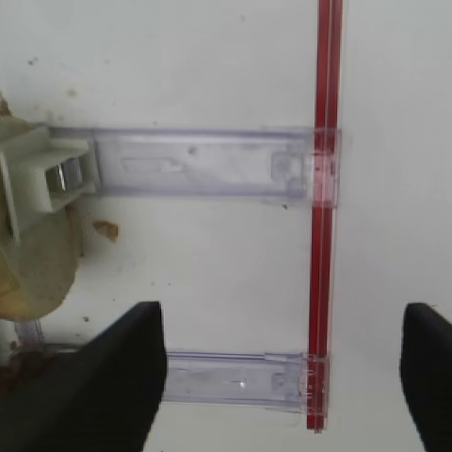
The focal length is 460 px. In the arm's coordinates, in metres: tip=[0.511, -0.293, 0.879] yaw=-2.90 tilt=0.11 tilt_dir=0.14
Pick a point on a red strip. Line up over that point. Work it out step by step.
Red strip: at (326, 217)
Going straight down, the gripper lands at: (307, 196)
Offset right in the picture ≈ 0.009 m
Offset up in the picture ≈ -0.011 m
Picture right, in the arm's axes = (cos(yaw), sin(yaw)) = (cos(-2.90), sin(-2.90)) = (-0.971, -0.239)
Picture up, in the arm's axes = (-sin(yaw), cos(yaw)) = (0.239, -0.971)
Move = offset right * picture right + offset up * picture up = 0.009 * (-0.971, -0.239) + (-0.011) * (0.239, -0.971) = (-0.011, 0.009) m
Target = tip + move = (0.511, -0.293) + (-0.011, 0.009) = (0.500, -0.284) m
Length of the move = sqrt((-0.011)^2 + 0.009^2) = 0.014 m
Lined up before the move (within 0.02 m)? 0.014 < 0.02, so yes
